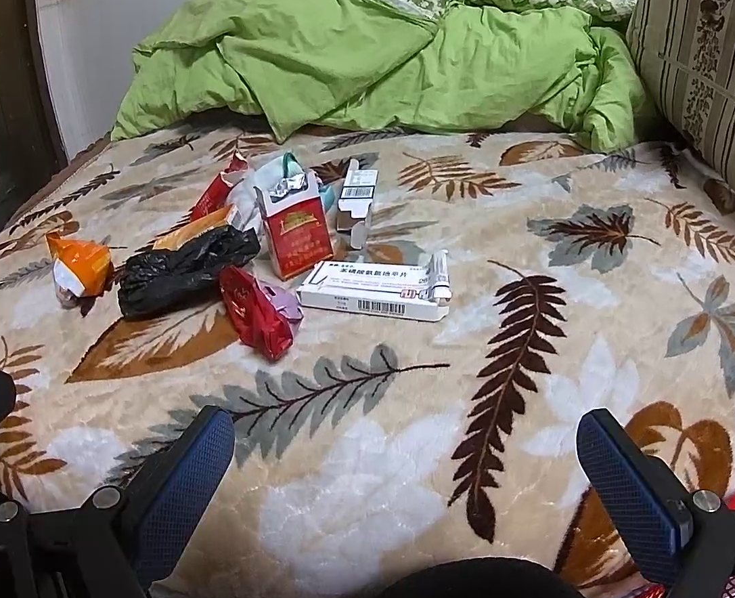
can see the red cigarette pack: YES.
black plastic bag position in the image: (183,268)
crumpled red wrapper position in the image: (258,315)
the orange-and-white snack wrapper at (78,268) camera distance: 332 mm.
